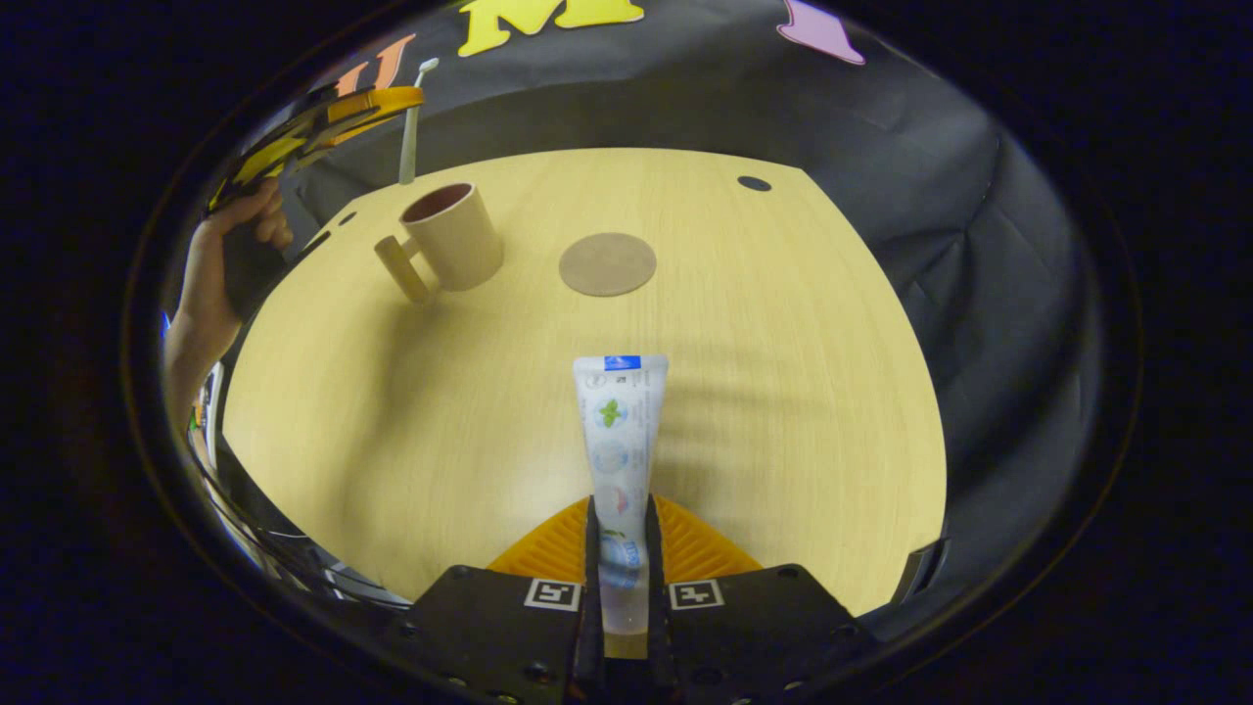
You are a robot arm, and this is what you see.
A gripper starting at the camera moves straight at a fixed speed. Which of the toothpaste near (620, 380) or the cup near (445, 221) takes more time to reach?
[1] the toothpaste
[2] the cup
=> 2
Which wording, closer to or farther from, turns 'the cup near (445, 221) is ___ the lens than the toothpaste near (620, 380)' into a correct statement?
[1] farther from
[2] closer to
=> 1
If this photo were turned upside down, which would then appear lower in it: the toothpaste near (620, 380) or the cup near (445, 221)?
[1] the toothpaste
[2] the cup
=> 2
